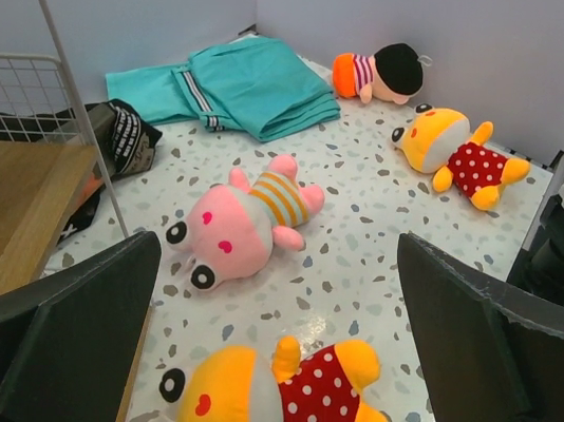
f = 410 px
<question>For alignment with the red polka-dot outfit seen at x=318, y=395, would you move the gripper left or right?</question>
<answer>right</answer>
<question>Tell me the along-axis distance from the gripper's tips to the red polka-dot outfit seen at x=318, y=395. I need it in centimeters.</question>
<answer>1.5 centimeters</answer>
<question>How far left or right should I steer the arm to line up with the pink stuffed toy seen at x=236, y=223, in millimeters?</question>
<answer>left: 64 millimeters</answer>
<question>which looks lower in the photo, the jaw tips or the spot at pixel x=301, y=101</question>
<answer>the jaw tips</answer>
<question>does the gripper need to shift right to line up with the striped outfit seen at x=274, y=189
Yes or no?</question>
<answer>no</answer>
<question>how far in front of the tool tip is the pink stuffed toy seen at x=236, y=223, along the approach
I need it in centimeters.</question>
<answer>19.1 centimeters</answer>
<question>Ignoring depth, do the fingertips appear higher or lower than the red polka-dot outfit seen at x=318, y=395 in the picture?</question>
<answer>higher</answer>
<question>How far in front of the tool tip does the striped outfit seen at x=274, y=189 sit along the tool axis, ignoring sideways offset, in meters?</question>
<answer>0.260 meters</answer>
